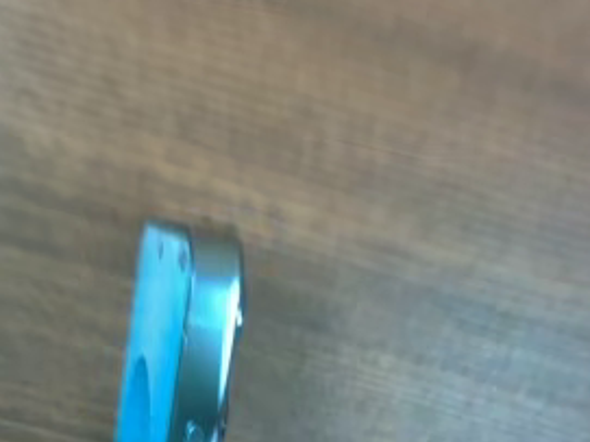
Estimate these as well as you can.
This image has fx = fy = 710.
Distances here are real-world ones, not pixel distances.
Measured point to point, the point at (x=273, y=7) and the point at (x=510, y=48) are 2 in apart.
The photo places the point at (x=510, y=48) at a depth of 7 in.
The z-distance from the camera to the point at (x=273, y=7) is 7 in.
